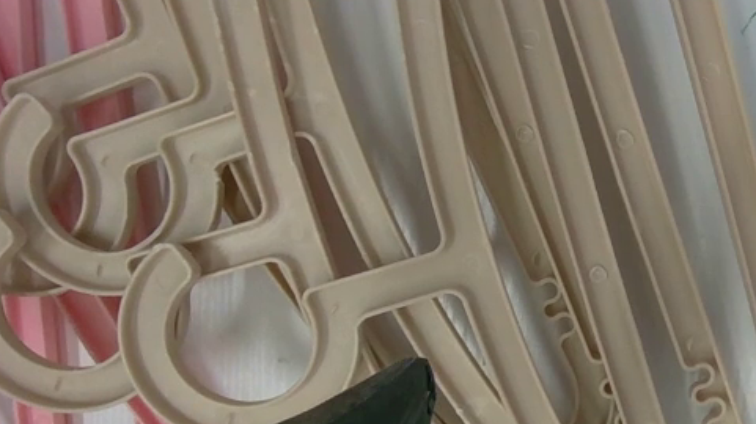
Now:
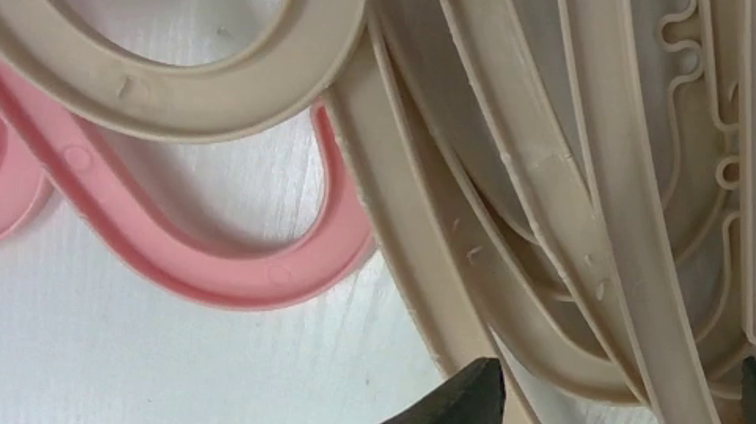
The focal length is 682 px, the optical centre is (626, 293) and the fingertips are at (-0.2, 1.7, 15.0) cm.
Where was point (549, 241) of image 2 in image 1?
out of view
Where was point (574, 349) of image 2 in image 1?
out of view
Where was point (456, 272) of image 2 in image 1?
out of view
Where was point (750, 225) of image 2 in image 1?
[625, 418]
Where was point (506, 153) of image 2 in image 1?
[459, 408]
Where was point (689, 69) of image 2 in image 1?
[568, 329]
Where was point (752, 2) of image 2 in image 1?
[585, 287]
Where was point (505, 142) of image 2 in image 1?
[457, 401]
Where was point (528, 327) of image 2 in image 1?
out of view
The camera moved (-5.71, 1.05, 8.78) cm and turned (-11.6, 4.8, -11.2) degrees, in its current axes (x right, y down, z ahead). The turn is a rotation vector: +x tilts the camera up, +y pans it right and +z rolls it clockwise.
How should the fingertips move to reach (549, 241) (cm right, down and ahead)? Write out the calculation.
In image 1: out of view, so can't triangulate
Estimated depth ≈ 17.0 cm
Right of the camera = (x - centre x) * depth / focal length = (549 - 626) * 17.0 / 682 = -1.9 cm
Down from the camera = (y - centre y) * depth / focal length = (241 - 293) * 17.0 / 682 = -1.3 cm
Offset = (right, down, depth) - fingertips = (-1.9, -1.3, 17.0) - (-0.2, 1.7, 15.0) = (-1.7, -3.0, 2.0) cm
Would closing now pinch that exact spot? no
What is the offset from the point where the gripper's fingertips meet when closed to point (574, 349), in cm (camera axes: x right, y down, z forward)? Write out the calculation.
In image 1: out of view, so can't triangulate
Estimated depth ≈ 18.9 cm
Right of the camera = (x - centre x) * depth / focal length = (574 - 626) * 18.9 / 682 = -1.4 cm
Down from the camera = (y - centre y) * depth / focal length = (349 - 293) * 18.9 / 682 = 1.6 cm
Offset = (right, down, depth) - fingertips = (-1.4, 1.6, 18.9) - (-0.2, 1.7, 15.0) = (-1.2, -0.1, 3.9) cm
Would closing now pinch that exact spot? no
